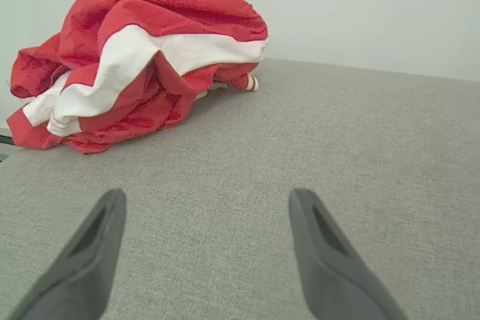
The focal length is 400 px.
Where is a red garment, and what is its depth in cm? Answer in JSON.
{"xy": [114, 82], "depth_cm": 30.7}
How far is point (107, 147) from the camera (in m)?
0.36
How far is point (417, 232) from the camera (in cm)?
25.8
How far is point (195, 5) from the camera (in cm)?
37.1
